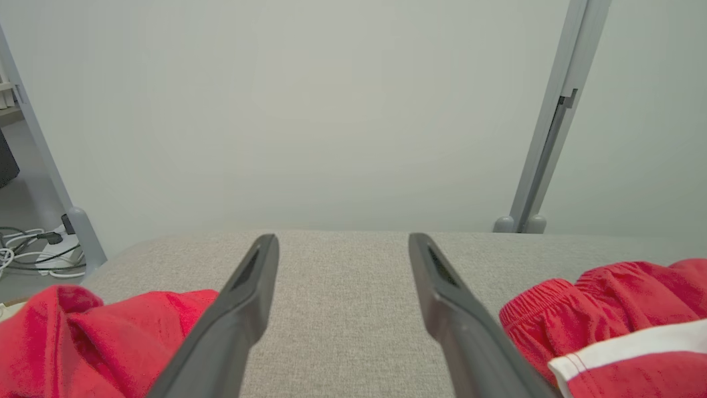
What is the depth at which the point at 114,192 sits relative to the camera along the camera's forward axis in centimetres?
69.6

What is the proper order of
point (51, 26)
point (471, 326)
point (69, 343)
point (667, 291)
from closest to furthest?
point (471, 326), point (69, 343), point (667, 291), point (51, 26)

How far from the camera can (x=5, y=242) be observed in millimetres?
1059

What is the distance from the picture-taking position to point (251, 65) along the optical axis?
587mm

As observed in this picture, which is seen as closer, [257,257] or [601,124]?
[257,257]

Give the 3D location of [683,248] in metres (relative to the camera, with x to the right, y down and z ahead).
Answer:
(0.428, 0.063, 0.402)

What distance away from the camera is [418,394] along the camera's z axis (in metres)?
0.214

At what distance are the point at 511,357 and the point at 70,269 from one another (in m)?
1.227

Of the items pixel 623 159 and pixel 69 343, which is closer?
pixel 69 343

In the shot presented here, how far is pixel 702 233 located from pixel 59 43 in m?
1.389

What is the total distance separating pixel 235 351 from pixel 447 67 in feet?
2.009

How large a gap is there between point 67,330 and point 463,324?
15.1 centimetres

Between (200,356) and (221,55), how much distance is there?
621 mm

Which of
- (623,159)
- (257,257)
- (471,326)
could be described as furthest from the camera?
(623,159)

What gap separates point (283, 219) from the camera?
71.6 cm

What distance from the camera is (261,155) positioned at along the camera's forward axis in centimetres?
65.5

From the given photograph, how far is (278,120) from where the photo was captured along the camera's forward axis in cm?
62.7

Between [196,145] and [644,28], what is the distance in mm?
839

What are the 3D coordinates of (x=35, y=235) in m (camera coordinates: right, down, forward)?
(-1.115, 0.124, 1.086)

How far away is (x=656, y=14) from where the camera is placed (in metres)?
0.545

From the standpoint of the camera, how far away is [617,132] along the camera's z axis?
2.083 ft

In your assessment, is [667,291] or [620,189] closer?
[667,291]

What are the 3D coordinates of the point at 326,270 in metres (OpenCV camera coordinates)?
(-0.029, 0.077, 0.345)
